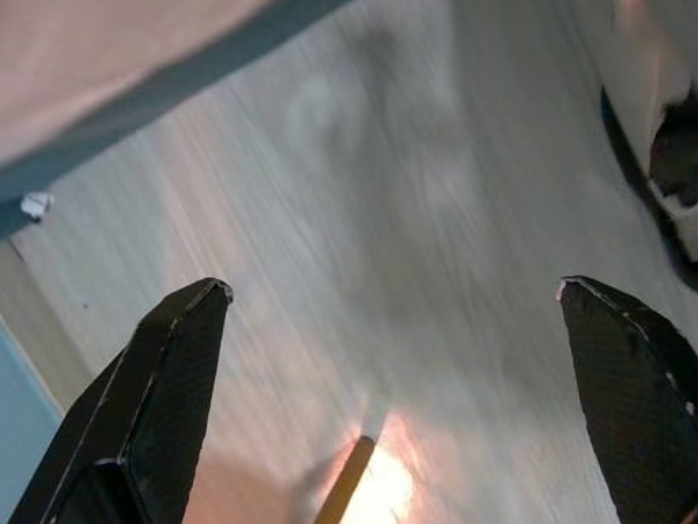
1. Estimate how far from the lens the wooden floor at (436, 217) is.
About 526 millimeters
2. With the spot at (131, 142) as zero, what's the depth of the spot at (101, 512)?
About -553 millimeters
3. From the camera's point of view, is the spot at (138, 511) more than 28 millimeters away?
Yes
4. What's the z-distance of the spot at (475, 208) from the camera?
About 510 millimeters
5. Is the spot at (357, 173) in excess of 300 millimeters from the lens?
Yes
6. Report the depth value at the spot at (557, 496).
About 576 millimeters
